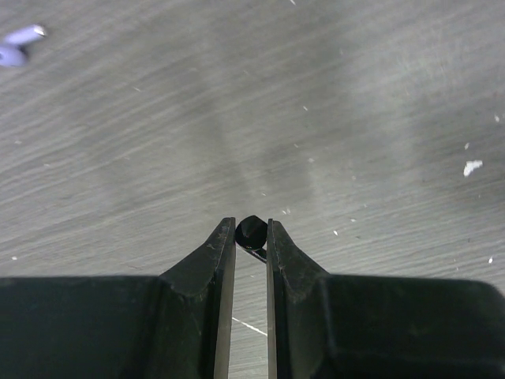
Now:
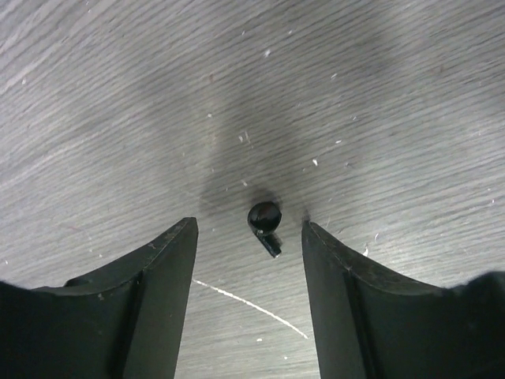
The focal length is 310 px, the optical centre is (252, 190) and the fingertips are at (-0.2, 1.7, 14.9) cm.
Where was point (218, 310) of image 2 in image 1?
[243, 342]
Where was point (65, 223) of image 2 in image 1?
[128, 263]
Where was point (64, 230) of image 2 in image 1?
[126, 268]
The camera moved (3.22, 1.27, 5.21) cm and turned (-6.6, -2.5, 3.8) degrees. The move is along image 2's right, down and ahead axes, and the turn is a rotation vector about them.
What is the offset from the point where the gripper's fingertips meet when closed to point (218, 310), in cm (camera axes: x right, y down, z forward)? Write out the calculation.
In image 1: (243, 342)
Lens distortion: small
Corrected for the turn = (243, 342) rotated by (6.6, 2.5, -3.8) degrees = (265, 300)
Parallax in x = 265 - 218 = 47 px
Pixels from centre = 265 - 252 = 13 px
Depth = (focal length × move right - pixels from centre × move ahead) / parallax = (310 × 3.22 - 13 × 5.21) / 47 = (998.2 - 67.73) / 47 = 930.47 / 47 = 19.8 cm
Right of the camera = (x - centre x) × depth / focal length = (218 - 252) × 19.8 / 310 = -2.2 cm
Down from the camera = (y - centre y) × depth / focal length = (310 - 190) × 19.8 / 310 = 7.7 cm
Offset = (right, down, depth) - fingertips = (-2.2, 7.7, 19.8) - (-0.2, 1.7, 14.9) = (-2.0, 6.0, 4.9) cm
Would closing now pinch that exact spot? no
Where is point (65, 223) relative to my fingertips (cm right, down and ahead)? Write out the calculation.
In image 1: (128, 263)
Lens distortion: small
Corrected for the turn = (128, 263) rotated by (6.6, 2.5, -3.8) degrees = (150, 233)
Parallax in x = 150 - 65 = 85 px
Pixels from centre = 150 - 252 = -102 px
Depth = (focal length × move right - pixels from centre × move ahead) / parallax = (310 × 3.22 - (-102) × 5.21) / 85 = (998.2 - (-531.42)) / 85 = 1529.62 / 85 = 18.0 cm
Right of the camera = (x - centre x) × depth / focal length = (65 - 252) × 18.0 / 310 = -10.9 cm
Down from the camera = (y - centre y) × depth / focal length = (223 - 190) × 18.0 / 310 = 1.9 cm
Offset = (right, down, depth) - fingertips = (-10.9, 1.9, 18.0) - (-0.2, 1.7, 14.9) = (-10.7, 0.2, 3.1) cm
Would closing now pinch that exact spot? no
